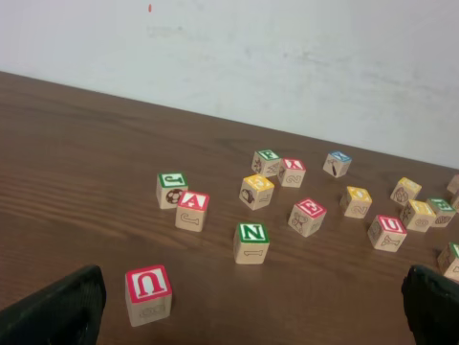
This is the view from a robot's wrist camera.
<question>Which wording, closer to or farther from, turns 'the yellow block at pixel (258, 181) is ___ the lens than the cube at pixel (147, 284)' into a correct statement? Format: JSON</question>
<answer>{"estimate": "farther from"}</answer>
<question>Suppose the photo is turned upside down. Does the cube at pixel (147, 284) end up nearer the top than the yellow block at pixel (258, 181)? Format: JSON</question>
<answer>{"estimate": "yes"}</answer>
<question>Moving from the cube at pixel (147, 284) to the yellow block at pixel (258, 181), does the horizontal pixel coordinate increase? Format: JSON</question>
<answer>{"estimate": "yes"}</answer>
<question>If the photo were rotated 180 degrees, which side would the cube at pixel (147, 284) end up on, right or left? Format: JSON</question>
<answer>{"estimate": "right"}</answer>
